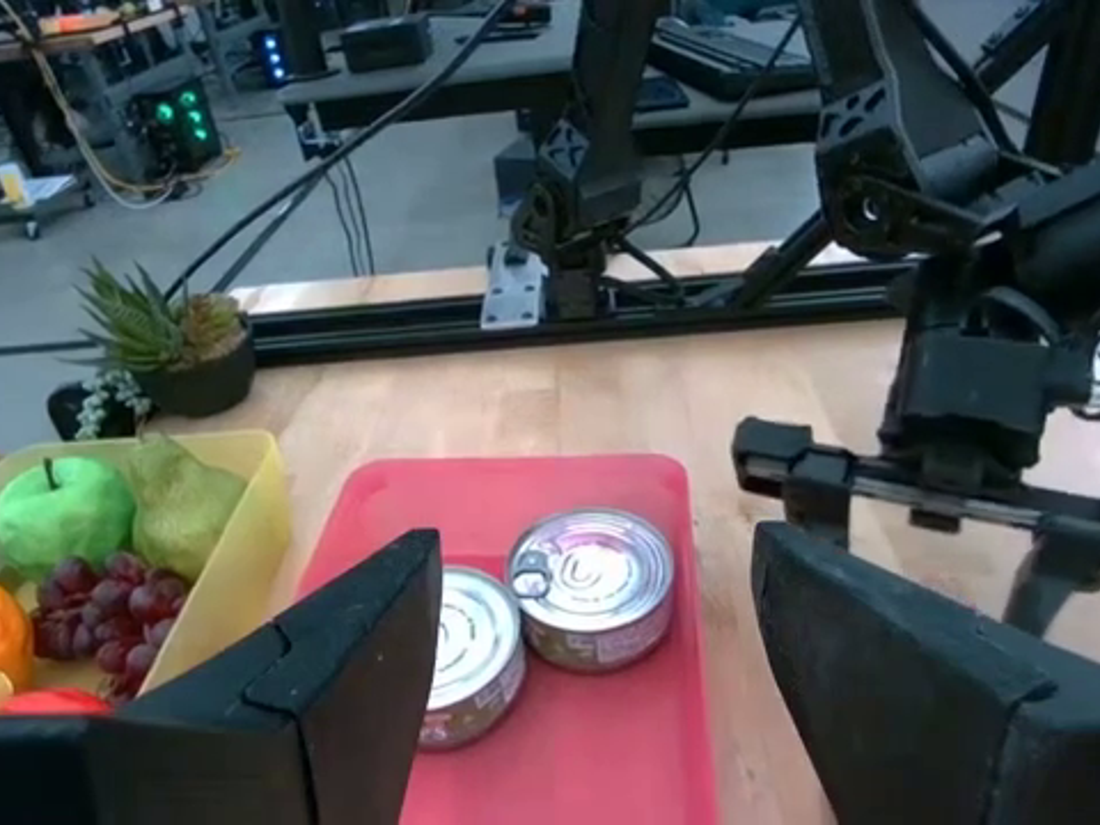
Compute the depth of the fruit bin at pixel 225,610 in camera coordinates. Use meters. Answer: It's 0.381 m away.
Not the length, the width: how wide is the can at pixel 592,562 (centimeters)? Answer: The can at pixel 592,562: about 7.7 cm.
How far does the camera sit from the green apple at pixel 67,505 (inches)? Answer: Looks like 16.6 in.
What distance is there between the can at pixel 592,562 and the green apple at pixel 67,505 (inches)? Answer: 11.8 in or so.
